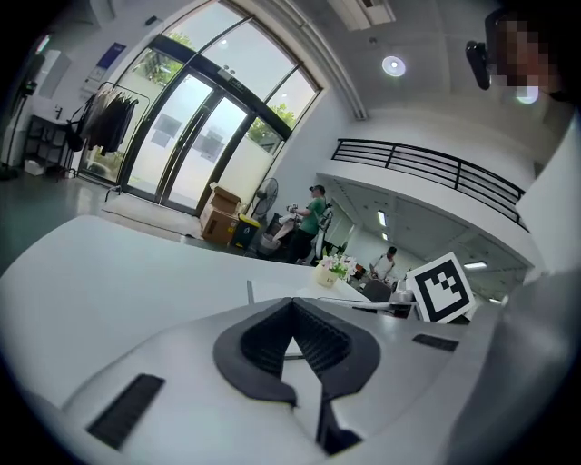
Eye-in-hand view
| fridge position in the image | No fridge in view |
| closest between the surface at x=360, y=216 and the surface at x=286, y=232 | The surface at x=286, y=232 |
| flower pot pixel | x=334, y=270 |
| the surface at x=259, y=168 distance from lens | 2.93m |
